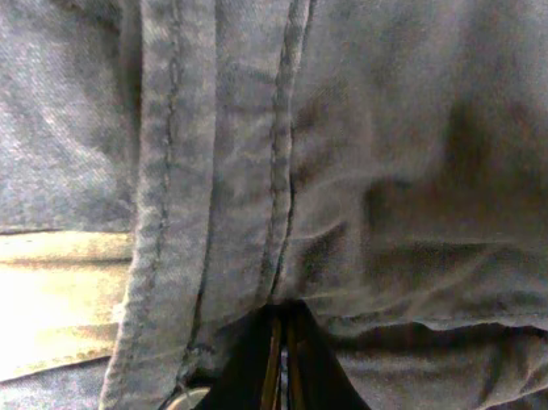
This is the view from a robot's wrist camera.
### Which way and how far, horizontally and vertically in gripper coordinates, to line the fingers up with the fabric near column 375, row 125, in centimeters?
1.9 centimeters right, then 4.3 centimeters up

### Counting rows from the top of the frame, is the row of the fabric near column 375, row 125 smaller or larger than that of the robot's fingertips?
smaller

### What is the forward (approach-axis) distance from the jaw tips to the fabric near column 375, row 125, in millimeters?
12 millimeters

